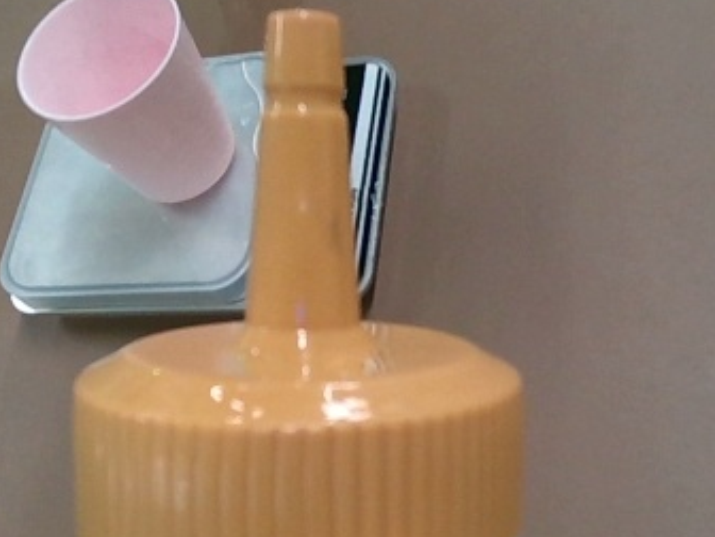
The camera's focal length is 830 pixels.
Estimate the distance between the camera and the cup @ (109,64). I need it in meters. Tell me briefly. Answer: The cup @ (109,64) appears at a camera distance of 0.388 m.
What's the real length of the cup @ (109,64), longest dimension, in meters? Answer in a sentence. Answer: The true length of the cup @ (109,64), not its pixel size, is 0.100 m.
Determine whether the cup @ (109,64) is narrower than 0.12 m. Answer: Yes.
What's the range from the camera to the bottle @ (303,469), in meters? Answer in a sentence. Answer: The range from the camera to the bottle @ (303,469) is 0.075 m.
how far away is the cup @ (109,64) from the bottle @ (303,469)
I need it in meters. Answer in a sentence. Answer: In the real scene, the bottle @ (303,469) and the cup @ (109,64) are separated by 0.361 m, point to point.
